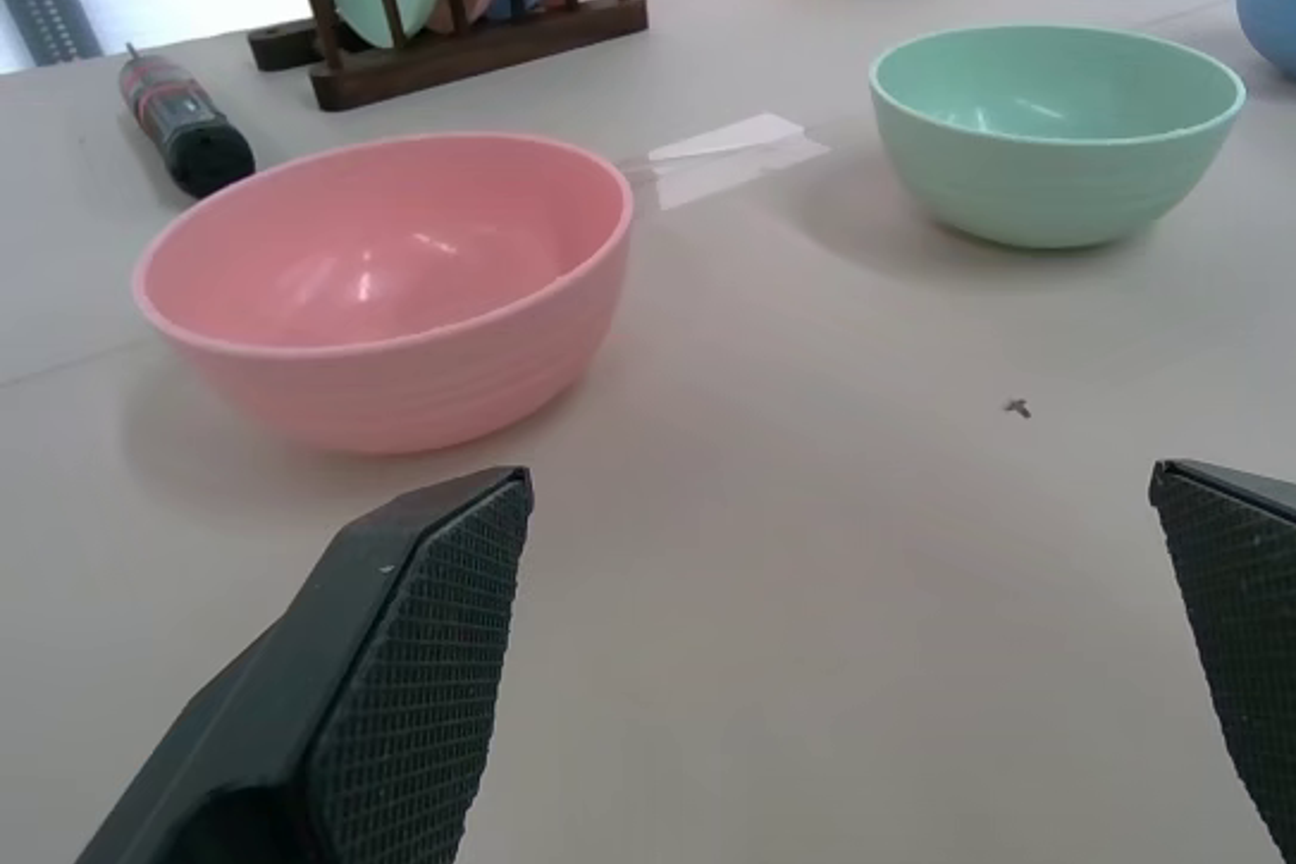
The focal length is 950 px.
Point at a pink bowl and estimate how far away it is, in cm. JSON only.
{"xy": [383, 287], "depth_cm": 33.5}
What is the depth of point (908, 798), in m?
0.19
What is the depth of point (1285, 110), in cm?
46.6
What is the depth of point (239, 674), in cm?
6.3
